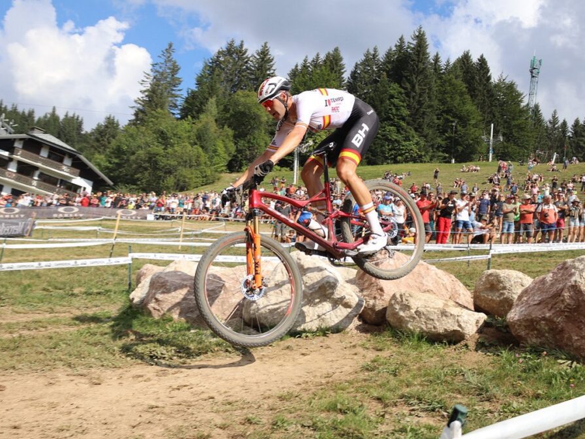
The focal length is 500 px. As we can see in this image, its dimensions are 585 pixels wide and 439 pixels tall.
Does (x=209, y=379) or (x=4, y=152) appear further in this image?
(x=4, y=152)

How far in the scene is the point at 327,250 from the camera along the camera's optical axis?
6.29 metres

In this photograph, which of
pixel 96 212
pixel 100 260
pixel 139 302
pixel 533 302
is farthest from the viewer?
pixel 96 212

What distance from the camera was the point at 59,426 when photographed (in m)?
4.11

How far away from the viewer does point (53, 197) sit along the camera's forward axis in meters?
38.0

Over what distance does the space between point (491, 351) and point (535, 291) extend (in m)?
0.85

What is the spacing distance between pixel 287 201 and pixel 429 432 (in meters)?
3.16

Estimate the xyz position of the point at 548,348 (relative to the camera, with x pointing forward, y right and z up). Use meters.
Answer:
(5.29, 2.72, -1.37)

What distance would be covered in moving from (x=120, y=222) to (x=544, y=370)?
91.4 feet

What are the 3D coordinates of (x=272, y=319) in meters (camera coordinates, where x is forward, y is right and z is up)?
(6.68, -0.27, -1.34)

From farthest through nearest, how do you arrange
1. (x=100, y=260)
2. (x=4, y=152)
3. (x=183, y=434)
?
(x=4, y=152)
(x=100, y=260)
(x=183, y=434)

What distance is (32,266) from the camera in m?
9.28

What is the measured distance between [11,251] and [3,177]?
54.2 m

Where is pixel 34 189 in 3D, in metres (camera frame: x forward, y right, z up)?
(66.14, -34.61, 4.02)

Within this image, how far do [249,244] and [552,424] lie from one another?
11.8 feet

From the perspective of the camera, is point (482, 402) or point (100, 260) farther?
point (100, 260)

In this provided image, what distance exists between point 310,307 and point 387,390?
250 centimetres

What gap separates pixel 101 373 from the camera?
218 inches

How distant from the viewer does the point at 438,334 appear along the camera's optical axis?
6.08 metres

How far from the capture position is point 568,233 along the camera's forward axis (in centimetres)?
1881

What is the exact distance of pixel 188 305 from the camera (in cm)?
742

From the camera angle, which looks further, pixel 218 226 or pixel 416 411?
pixel 218 226

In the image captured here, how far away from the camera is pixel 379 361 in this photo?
18.2 feet
